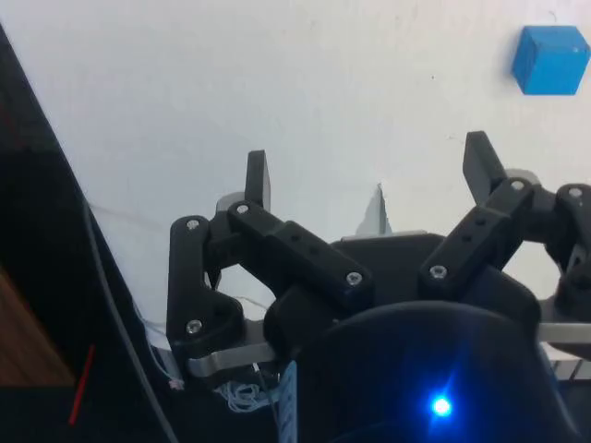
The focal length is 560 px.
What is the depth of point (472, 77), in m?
0.589
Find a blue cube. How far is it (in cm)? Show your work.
Pixel: (551, 59)
Edge pixels: (550, 26), (550, 95)
Apparent span = 95 - 26 = 69 px
Physical span ≈ 6.5 cm
Depth = focal length × physical span / apparent span = 560 × 6.5 / 69 = 52.8 cm
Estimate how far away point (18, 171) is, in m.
1.395
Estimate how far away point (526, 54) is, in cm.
54.2
